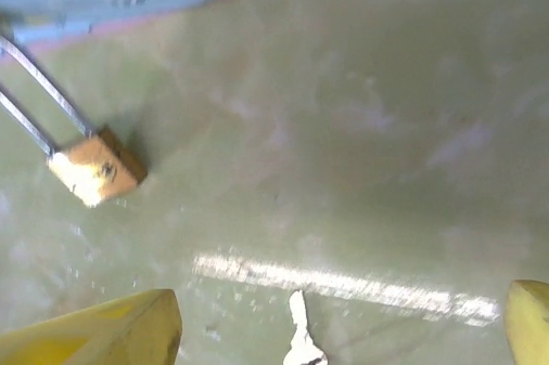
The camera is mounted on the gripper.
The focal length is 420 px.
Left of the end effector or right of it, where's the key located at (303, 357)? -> left
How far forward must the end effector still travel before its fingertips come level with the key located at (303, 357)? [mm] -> approximately 40 mm
